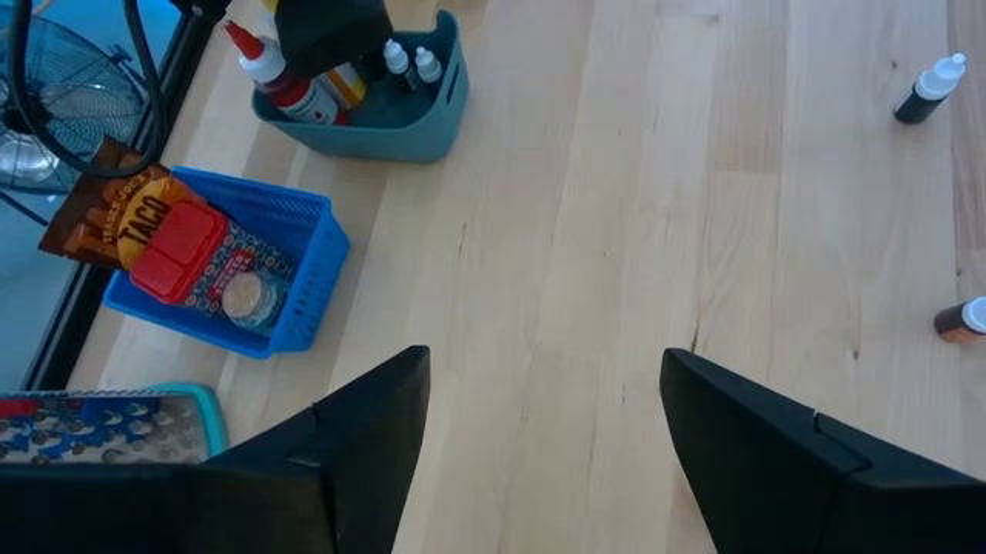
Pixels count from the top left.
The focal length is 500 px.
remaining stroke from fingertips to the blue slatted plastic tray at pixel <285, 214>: 26.5 centimeters
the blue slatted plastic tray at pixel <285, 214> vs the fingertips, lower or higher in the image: Higher
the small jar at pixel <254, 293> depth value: 31.9 centimeters
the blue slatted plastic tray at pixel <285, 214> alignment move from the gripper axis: Left 16.8 centimeters and down 2.3 centimeters
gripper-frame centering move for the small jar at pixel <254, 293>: Left 16.7 centimeters and down 6.1 centimeters
